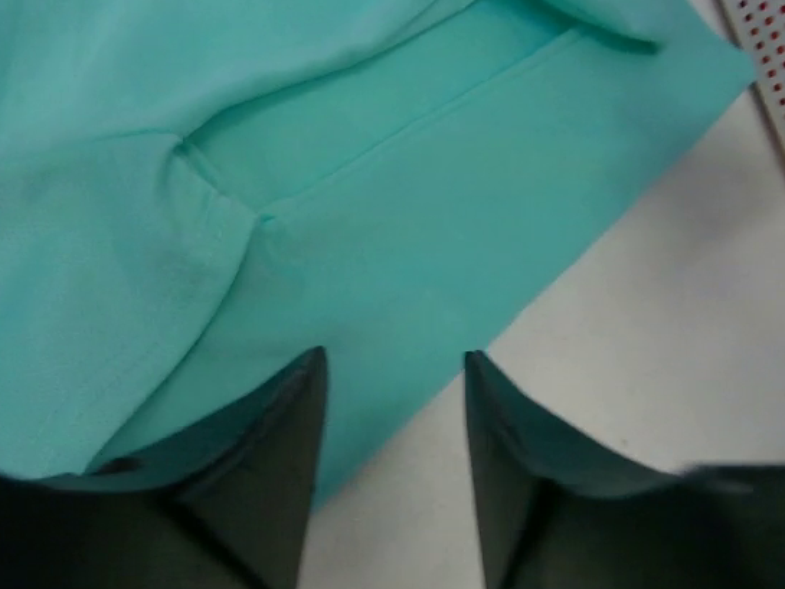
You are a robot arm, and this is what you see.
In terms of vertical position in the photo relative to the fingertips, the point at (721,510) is further down.
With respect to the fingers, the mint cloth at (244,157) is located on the left.
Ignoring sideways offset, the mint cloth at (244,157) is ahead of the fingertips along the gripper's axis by 10.0 centimeters.
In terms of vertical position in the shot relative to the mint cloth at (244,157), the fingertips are further down.
